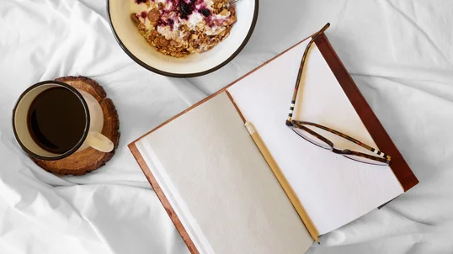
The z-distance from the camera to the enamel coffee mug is 78.3 cm.
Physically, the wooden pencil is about 16.6 cm in length.
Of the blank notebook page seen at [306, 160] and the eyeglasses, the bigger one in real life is the blank notebook page.
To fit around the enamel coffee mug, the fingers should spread 9.0 cm.
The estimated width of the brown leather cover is 28.1 cm.
